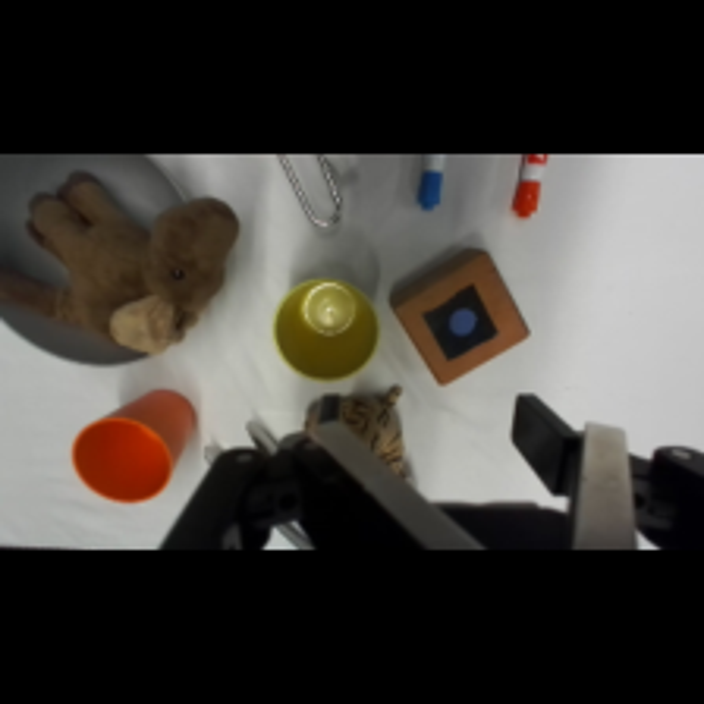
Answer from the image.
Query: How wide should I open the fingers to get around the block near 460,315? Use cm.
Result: 8.6 centimeters
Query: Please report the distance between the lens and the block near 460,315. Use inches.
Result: 12.9 inches
